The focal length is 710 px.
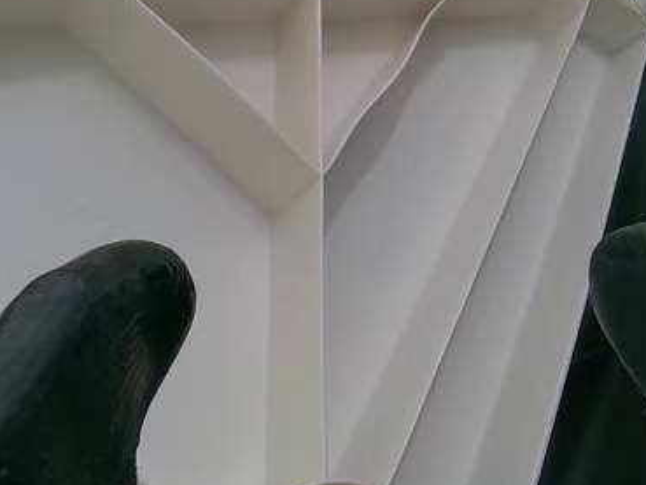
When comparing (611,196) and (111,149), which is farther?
(611,196)

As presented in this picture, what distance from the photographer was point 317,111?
227 mm

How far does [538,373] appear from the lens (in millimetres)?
258

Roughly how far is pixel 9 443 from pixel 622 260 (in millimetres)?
75

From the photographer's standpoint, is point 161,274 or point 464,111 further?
point 464,111

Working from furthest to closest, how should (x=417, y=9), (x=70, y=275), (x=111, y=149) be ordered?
1. (x=417, y=9)
2. (x=111, y=149)
3. (x=70, y=275)

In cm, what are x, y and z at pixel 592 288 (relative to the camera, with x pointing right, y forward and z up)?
(4.0, 10.5, -0.7)

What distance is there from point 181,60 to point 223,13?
0.041 m

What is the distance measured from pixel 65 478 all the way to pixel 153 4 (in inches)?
6.82

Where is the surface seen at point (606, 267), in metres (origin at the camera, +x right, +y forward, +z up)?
(0.039, 0.098, -0.003)

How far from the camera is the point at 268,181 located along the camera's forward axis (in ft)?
0.727

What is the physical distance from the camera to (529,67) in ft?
1.298

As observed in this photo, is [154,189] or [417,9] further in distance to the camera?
[417,9]

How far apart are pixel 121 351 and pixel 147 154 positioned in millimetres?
137

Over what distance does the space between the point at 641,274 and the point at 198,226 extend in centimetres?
14.4

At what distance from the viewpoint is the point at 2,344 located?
0.069 m

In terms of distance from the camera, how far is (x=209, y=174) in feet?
0.720

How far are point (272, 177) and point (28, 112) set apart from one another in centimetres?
7.2

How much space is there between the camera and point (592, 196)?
345 mm

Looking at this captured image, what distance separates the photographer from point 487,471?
0.232 meters

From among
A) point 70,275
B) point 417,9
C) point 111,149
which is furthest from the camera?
point 417,9

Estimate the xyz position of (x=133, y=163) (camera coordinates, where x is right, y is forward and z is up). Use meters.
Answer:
(-0.054, 0.204, 0.023)

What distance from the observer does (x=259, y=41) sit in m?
0.243
